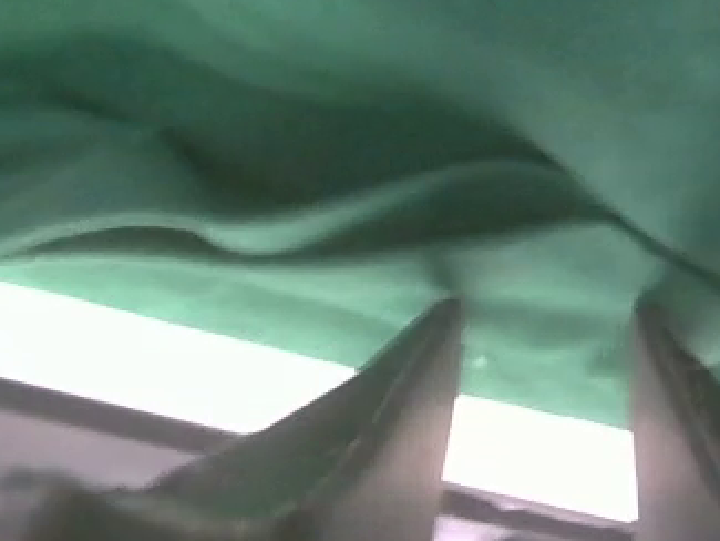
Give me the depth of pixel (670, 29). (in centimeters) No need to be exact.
10 cm.
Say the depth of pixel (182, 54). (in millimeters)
127 mm.
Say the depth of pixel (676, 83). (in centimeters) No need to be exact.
10 cm.
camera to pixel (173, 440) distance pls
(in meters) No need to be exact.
0.29 m.
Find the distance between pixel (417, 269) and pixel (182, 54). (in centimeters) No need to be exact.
5 cm.
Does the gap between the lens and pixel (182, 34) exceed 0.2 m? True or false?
False.
